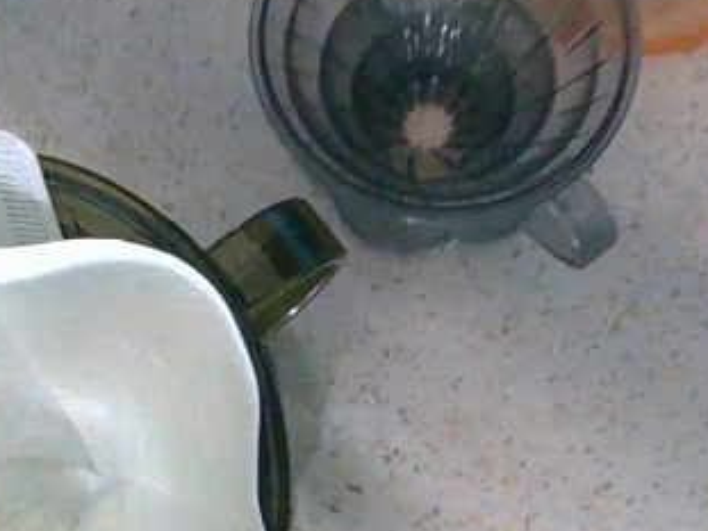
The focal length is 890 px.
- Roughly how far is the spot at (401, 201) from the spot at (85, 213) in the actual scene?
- About 10.7 cm.
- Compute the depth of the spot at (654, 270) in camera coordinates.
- It's roughly 30.9 cm from the lens.
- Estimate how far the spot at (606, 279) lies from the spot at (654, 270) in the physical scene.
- Approximately 1.7 cm.
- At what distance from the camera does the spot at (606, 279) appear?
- Close to 30.9 cm.
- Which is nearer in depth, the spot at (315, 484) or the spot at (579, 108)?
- The spot at (579, 108) sits closer.
